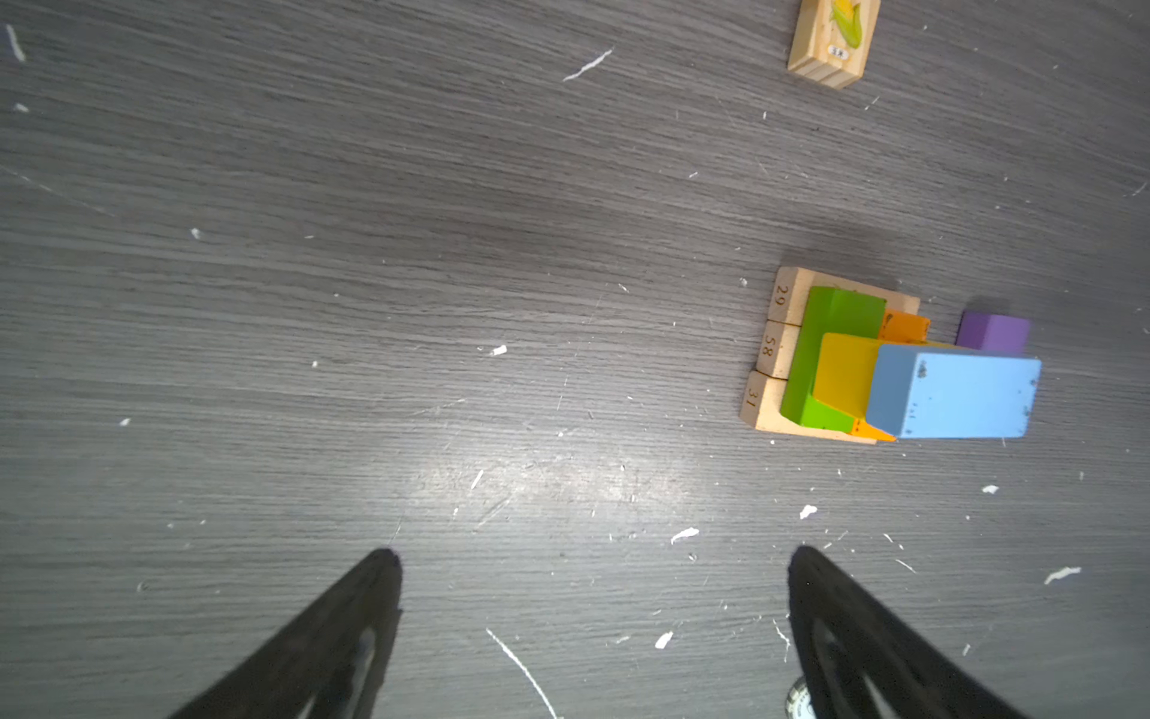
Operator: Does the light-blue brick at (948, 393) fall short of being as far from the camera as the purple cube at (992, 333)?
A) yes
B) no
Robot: A) yes
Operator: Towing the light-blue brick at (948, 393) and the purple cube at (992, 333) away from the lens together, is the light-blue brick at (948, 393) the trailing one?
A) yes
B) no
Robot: A) yes
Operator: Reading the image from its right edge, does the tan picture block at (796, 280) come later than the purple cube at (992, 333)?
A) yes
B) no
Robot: A) yes
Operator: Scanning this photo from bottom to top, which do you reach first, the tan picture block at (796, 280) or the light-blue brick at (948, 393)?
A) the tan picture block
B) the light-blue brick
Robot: B) the light-blue brick
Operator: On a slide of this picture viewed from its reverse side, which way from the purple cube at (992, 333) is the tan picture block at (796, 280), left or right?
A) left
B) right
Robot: B) right
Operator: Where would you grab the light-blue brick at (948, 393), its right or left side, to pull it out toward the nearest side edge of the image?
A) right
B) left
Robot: A) right
